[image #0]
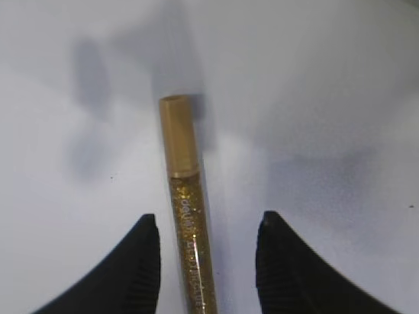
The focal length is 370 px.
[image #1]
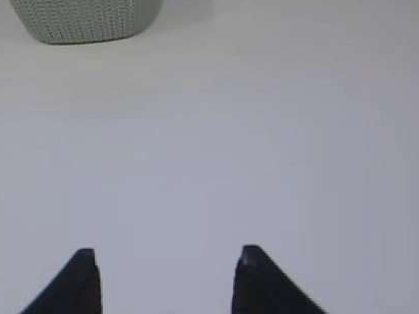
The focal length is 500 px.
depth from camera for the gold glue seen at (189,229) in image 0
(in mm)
162 millimetres
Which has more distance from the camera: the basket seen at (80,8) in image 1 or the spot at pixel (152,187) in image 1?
the basket seen at (80,8) in image 1
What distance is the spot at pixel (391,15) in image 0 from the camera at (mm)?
146 millimetres
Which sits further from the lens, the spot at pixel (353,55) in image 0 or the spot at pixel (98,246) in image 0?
the spot at pixel (98,246) in image 0
